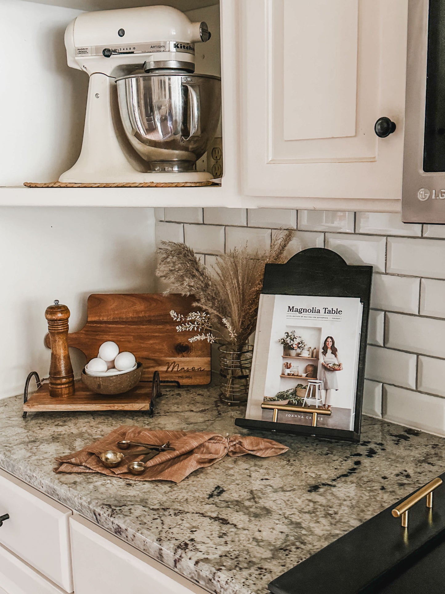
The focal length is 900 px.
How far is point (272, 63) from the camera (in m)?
1.532
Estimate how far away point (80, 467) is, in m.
1.644
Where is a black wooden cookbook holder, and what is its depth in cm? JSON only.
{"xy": [320, 283], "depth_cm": 181.7}
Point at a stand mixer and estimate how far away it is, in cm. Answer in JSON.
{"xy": [142, 96], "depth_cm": 175.4}
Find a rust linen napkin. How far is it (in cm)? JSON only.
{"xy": [168, 460], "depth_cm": 165.4}
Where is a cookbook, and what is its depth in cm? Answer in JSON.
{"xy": [306, 360], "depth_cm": 176.3}
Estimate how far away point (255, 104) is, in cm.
156.5
